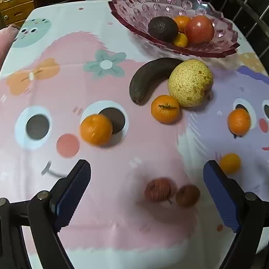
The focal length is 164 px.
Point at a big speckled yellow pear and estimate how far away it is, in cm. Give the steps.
Location: (190, 83)
Edge pixels: (175, 67), (206, 98)
Size in pixels = sqrt((206 - 175)^2 + (98 - 67)^2) = 44 px
Actual size: about 6.1 cm
Depth = focal length * actual size / size in pixels = 164 * 6.1 / 44 = 22.7 cm
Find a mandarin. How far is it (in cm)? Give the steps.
Location: (165, 108)
Edge pixels: (150, 109), (180, 109)
Size in pixels = 180 - 150 = 30 px
Actual size: about 4.1 cm
Depth = focal length * actual size / size in pixels = 164 * 4.1 / 30 = 22.4 cm
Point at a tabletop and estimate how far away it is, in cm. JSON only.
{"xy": [98, 225], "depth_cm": 16.8}
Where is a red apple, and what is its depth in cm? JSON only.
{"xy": [199, 29], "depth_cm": 26.6}
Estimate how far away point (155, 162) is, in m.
0.215
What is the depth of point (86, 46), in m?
0.275
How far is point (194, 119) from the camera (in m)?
0.253
